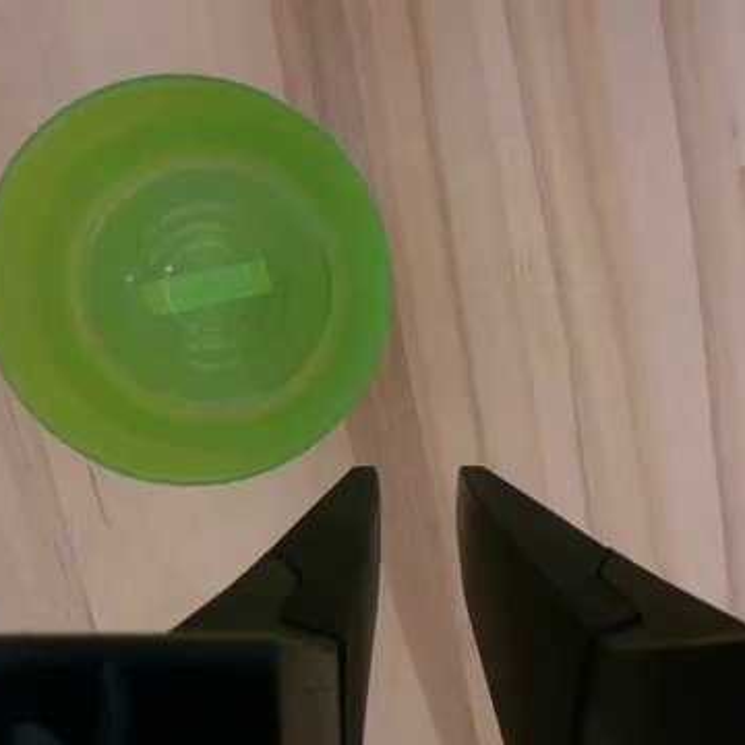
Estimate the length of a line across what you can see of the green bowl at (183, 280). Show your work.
Real size ≈ 12.4 cm
Opposite edges: (185, 75), (185, 483)
Apparent size = 483 - 75 = 408 px
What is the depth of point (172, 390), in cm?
23.9
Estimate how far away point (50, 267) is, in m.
0.211
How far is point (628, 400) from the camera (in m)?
0.271
